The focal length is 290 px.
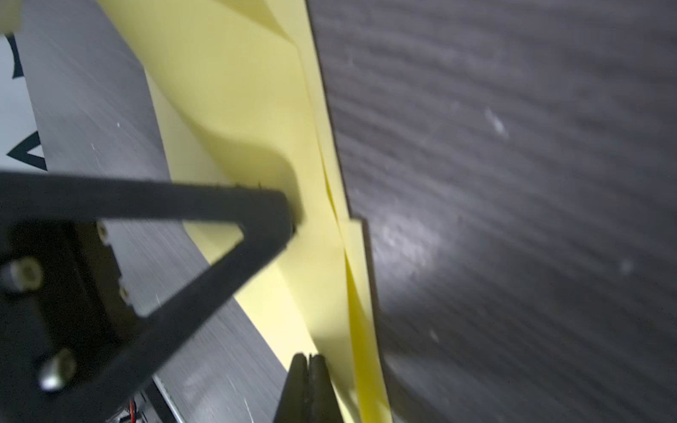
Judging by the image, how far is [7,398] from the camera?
0.176 feet

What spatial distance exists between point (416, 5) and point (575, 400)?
0.263ft

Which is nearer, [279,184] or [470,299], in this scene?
[470,299]

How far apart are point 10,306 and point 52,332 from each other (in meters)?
0.010

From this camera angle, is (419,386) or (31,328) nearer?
(31,328)

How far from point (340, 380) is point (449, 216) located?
68mm

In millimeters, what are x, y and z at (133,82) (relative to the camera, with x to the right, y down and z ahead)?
(-104, -61, 134)

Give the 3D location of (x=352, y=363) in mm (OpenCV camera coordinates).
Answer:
(4, 46, 95)

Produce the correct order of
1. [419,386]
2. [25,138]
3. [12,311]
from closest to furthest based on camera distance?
[12,311]
[419,386]
[25,138]

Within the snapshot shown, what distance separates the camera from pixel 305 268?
0.317 feet

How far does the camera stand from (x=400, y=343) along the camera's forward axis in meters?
0.083

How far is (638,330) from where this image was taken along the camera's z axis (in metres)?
0.053

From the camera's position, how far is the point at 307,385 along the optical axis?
8.4cm

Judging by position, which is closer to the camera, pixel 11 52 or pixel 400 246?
pixel 400 246

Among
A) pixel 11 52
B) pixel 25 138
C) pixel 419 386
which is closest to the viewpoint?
pixel 419 386

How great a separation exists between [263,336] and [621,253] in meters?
0.119

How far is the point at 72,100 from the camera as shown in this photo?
0.670ft

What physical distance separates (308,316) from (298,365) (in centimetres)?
1.8

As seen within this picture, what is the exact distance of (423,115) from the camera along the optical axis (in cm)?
6.2

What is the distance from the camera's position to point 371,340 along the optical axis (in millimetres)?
88

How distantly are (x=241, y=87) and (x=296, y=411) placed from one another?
8.5 cm

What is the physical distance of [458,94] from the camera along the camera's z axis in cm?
5.8

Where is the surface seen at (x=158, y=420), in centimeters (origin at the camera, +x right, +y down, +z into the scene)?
(-16.4, 17.7, 24.8)
